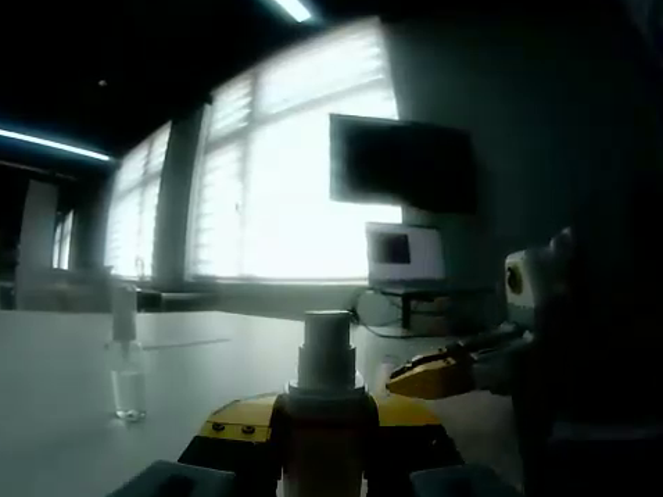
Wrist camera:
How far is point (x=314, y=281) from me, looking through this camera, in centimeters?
158.3 cm

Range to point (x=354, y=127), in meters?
1.081 m

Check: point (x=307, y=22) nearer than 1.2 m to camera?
No

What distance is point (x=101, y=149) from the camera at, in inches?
118.9 in

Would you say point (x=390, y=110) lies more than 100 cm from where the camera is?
Yes

